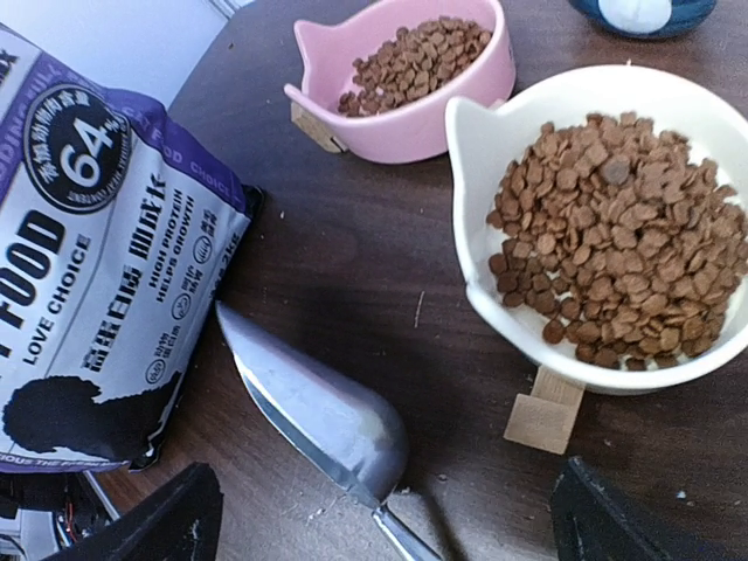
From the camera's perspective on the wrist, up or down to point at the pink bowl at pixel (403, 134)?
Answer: up
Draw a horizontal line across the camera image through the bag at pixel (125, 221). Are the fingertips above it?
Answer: No.
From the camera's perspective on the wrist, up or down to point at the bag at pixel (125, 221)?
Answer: up
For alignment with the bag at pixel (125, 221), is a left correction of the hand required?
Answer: Yes.
